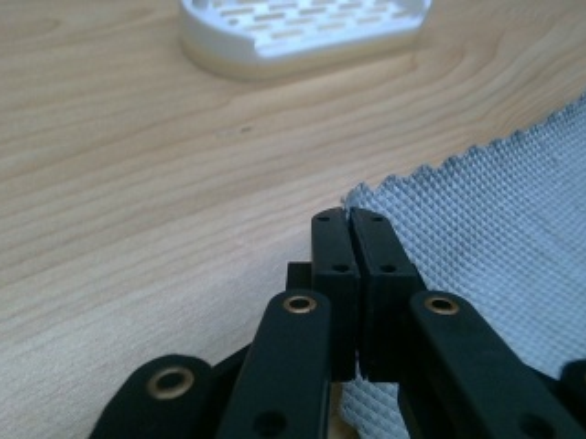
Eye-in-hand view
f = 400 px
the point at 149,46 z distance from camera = 8.4 inches
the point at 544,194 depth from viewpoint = 6.7 inches
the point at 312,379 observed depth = 2.1 inches
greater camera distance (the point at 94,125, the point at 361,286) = the point at 94,125
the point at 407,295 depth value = 3.0 inches
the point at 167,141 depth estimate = 6.8 inches
